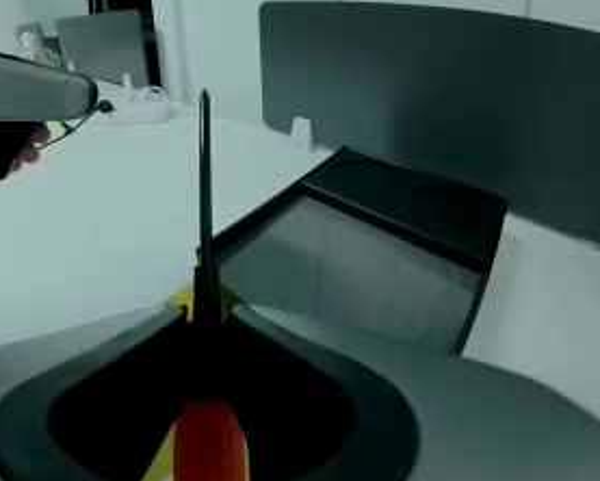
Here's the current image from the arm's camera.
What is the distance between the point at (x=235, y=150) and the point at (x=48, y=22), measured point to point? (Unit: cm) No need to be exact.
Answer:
201 cm
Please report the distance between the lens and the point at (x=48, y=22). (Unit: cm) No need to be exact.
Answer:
134 cm
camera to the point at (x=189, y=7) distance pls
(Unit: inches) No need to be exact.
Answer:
25 in
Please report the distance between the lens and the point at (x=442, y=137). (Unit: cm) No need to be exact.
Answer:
43 cm
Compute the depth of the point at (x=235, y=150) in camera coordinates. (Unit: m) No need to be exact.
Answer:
0.56 m
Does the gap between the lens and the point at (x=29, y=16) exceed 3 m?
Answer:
no
